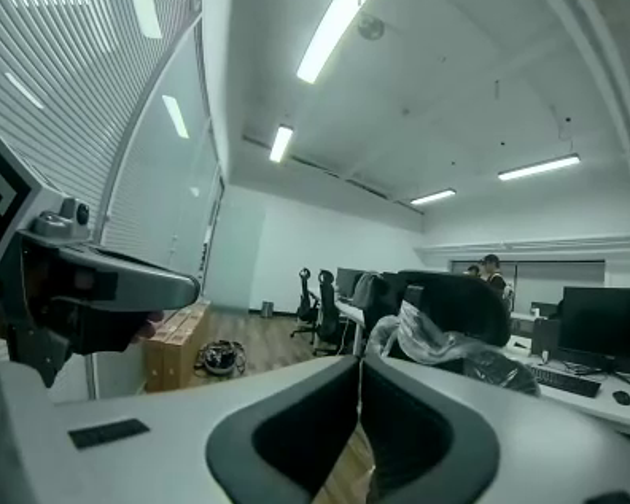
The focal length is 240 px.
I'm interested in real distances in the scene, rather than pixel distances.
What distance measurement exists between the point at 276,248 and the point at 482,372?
504.2cm

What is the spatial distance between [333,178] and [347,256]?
6.361ft

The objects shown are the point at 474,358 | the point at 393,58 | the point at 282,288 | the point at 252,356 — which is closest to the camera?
the point at 474,358

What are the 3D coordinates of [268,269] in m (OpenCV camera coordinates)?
(-0.993, 0.369, 5.172)

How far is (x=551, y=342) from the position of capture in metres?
1.01

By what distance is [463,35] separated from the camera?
1.54 metres

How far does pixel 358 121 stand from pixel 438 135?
131.8 centimetres

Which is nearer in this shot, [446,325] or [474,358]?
[474,358]

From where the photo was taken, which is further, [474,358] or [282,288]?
[282,288]

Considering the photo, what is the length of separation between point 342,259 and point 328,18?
15.565ft

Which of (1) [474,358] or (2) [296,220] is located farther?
(2) [296,220]

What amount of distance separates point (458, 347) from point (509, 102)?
332.9 centimetres

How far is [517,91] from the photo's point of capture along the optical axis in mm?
1823

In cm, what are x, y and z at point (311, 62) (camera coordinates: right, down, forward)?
(-10.1, -162.0, 176.4)

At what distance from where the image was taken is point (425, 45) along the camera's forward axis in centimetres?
183.7

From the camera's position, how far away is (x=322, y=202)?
5614 millimetres

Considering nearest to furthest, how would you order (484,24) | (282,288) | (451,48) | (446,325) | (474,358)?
(474,358), (446,325), (484,24), (451,48), (282,288)

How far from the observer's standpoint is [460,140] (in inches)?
124.37

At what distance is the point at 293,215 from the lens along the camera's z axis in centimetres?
542.2

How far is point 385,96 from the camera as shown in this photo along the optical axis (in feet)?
9.26

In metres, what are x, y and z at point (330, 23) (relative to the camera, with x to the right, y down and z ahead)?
(0.026, -1.615, 1.310)

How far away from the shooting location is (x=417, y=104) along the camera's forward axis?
276.8 centimetres

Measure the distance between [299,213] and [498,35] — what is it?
473.3 centimetres
